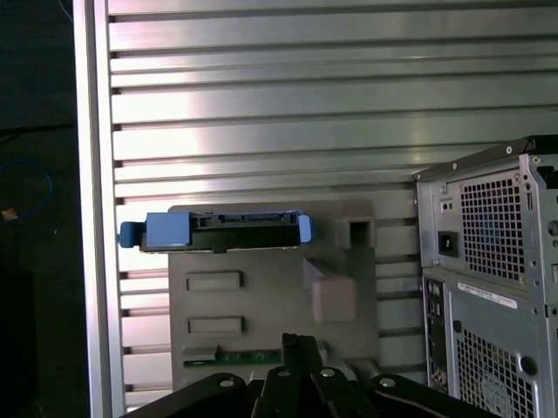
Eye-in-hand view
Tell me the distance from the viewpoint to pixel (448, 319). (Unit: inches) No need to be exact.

about 12 in

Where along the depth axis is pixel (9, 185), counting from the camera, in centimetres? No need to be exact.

about 116 cm

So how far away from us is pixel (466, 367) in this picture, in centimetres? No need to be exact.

about 29 cm

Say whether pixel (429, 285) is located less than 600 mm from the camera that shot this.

yes

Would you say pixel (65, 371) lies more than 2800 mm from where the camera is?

no

